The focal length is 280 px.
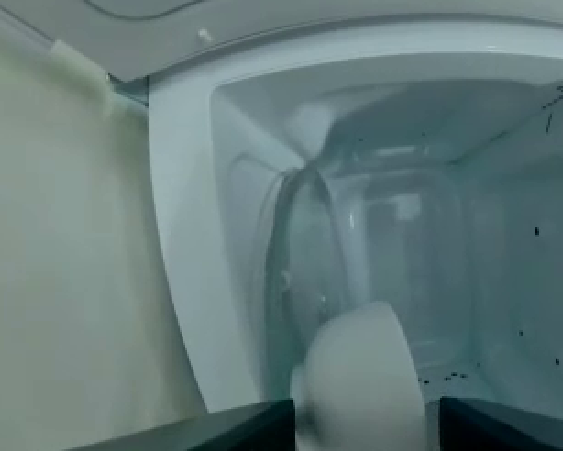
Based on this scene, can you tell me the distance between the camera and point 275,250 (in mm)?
146

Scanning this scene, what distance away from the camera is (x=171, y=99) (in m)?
0.108

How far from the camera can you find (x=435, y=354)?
30.3cm

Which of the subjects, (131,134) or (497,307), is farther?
(497,307)

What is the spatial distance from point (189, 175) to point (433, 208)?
30.1 cm

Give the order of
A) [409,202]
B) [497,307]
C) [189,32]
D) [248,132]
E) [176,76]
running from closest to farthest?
[189,32]
[176,76]
[248,132]
[497,307]
[409,202]

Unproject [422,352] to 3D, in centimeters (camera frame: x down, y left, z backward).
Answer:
(17.2, -18.1, -31.0)

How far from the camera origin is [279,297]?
0.139 meters

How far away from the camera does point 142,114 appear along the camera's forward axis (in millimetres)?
120

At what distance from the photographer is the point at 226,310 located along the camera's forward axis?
0.107 m

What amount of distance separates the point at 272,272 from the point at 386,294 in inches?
10.08

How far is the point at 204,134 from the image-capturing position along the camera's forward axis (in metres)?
0.107

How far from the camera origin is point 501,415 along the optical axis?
49mm

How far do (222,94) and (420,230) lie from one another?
0.296m

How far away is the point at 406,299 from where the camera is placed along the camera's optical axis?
330mm

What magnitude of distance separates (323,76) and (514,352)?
30.3cm

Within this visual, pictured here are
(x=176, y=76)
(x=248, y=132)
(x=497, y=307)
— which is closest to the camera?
(x=176, y=76)

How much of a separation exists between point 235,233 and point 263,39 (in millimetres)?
71

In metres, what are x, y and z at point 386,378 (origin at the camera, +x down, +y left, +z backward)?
(0.054, -0.034, -0.083)

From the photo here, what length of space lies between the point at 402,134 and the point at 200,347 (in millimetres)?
229

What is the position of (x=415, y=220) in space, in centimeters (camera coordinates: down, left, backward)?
(-0.9, -16.7, -32.2)

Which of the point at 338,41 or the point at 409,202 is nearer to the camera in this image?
the point at 338,41
